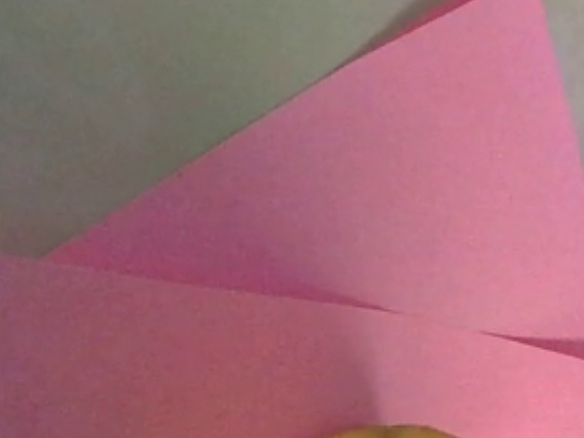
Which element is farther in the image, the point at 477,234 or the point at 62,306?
the point at 477,234

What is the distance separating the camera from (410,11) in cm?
8.6

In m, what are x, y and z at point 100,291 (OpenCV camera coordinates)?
(-0.016, 0.006, 0.073)

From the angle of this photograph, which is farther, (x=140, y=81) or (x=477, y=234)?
(x=477, y=234)

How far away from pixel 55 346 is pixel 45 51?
0.024 meters

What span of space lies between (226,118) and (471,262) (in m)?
0.037

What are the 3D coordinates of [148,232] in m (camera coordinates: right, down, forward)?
(-0.012, 0.001, 0.075)

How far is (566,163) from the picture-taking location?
0.104m

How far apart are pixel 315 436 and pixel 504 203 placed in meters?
0.035

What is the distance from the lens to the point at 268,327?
8.3 centimetres

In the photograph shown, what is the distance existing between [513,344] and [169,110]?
0.056 meters

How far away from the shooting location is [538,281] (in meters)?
0.106

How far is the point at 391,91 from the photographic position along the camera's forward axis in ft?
0.282

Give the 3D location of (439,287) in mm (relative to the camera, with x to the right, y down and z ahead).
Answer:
(17, 8, 96)

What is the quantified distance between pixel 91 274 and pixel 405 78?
0.038 metres

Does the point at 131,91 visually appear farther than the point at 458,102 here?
No

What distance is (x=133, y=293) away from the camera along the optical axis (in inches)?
2.94

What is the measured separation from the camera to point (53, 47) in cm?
6.7

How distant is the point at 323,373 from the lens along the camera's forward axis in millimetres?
88

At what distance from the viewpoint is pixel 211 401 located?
0.266ft
